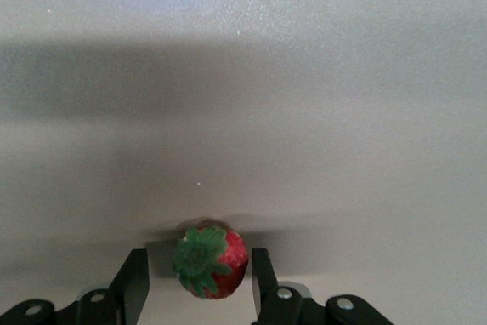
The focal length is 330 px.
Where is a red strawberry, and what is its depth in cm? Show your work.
Position in the image: (211, 256)
Opposite edges: (175, 249), (243, 274)
Apparent size = √((243 - 175)² + (274 - 249)²) = 72 px
Actual size ≈ 3.0 cm
Distance = focal length × actual size / apparent size = 330 × 3.0 / 72 = 13.8 cm
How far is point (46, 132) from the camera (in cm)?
13.5
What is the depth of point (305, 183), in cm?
15.0
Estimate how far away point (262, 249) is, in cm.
15.3
